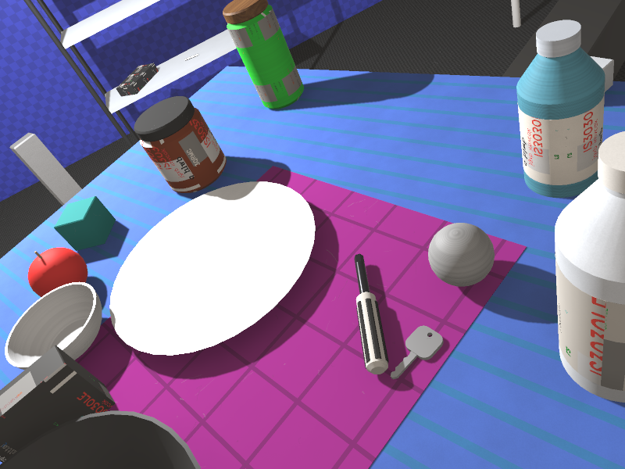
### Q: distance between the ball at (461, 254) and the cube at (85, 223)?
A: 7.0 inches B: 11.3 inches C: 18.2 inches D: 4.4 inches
C

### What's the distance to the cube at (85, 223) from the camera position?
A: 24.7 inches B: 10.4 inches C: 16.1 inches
A

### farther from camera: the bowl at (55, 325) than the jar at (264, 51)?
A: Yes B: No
B

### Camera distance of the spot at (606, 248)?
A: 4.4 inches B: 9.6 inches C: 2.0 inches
B

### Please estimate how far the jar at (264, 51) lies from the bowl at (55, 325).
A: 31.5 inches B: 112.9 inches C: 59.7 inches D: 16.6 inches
D

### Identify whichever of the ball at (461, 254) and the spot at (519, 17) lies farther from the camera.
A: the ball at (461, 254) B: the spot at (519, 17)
B

